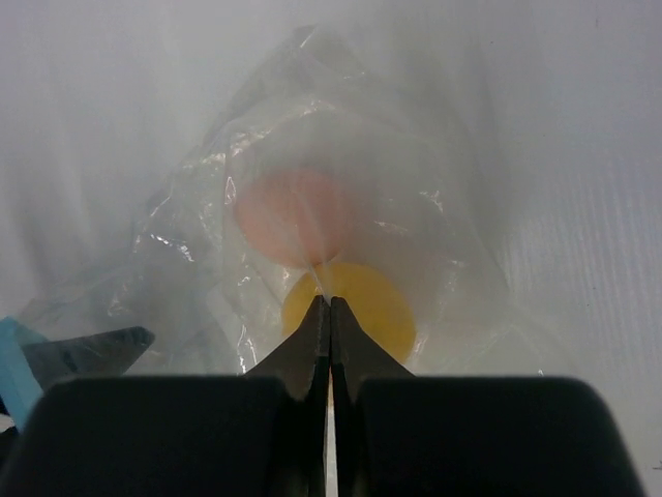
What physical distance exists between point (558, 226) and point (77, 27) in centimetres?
29.0

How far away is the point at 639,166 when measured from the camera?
168 mm

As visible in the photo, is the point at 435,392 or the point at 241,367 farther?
the point at 241,367

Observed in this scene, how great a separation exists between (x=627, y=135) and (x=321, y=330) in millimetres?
156

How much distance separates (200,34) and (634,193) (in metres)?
0.226

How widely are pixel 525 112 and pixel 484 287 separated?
0.081 meters

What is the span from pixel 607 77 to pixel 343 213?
128 mm

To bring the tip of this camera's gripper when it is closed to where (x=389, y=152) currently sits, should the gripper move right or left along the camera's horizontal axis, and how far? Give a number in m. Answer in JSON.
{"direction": "right", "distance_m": 0.028}

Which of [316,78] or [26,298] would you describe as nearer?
[316,78]

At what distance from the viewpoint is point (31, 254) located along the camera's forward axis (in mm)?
283

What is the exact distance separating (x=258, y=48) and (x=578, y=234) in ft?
0.593

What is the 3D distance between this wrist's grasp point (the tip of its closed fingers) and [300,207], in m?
0.077

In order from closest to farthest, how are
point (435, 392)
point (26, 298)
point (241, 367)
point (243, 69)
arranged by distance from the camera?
point (435, 392) < point (243, 69) < point (241, 367) < point (26, 298)

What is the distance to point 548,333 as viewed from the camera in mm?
190

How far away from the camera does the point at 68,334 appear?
0.923 ft

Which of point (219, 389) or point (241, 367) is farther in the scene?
point (241, 367)

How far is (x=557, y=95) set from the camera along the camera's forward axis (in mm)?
173

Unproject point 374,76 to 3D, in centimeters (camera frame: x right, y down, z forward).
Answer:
(1.9, -8.5, 19.4)

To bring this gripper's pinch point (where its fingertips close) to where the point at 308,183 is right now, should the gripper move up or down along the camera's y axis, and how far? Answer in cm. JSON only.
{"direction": "up", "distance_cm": 5.5}

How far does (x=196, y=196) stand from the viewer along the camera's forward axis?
23.6 cm

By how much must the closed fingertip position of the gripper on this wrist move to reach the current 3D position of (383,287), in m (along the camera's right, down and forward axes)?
(0.025, -0.003, 0.046)

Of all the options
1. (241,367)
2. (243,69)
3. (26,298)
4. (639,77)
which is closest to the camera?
(639,77)

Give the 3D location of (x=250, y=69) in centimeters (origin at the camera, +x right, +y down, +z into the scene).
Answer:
(-4.4, -9.6, 21.2)

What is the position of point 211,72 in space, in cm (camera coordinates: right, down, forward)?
(-6.7, -9.8, 21.9)

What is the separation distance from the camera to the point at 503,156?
7.21 inches

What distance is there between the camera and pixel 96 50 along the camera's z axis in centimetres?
23.9

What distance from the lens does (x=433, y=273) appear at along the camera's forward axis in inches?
7.89
